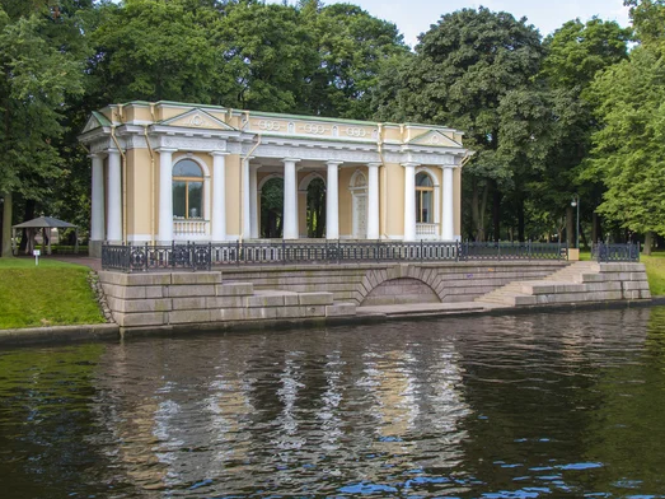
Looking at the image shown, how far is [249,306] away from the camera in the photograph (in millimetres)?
22561

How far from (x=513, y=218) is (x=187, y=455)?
56545mm

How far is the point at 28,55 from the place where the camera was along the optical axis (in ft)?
84.1

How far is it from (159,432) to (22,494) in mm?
2769

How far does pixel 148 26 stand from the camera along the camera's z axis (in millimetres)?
36240

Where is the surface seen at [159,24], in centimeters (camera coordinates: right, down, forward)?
(-863, -1120, 3655)

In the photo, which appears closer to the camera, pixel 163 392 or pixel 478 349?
pixel 163 392

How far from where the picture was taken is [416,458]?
9.99m

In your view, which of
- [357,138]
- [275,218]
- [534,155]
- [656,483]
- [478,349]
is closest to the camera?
[656,483]

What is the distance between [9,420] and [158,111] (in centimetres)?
1780

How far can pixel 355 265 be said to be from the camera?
2715cm

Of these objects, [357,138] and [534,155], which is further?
[534,155]

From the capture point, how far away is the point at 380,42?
54958 mm

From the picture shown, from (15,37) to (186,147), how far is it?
6.80 meters

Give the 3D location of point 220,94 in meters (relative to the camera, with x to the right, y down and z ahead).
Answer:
(-6.18, -8.54, 40.45)

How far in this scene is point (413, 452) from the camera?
405 inches

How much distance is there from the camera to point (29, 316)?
2026 centimetres

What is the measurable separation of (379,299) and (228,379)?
13.6 meters

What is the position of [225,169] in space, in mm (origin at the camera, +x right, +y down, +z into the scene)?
(-4226, -3146, 28982)

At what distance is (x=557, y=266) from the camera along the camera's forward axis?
33332mm

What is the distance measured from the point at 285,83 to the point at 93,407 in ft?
113

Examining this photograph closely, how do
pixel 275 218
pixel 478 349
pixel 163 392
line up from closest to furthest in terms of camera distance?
pixel 163 392, pixel 478 349, pixel 275 218

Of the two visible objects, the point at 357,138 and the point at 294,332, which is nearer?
the point at 294,332
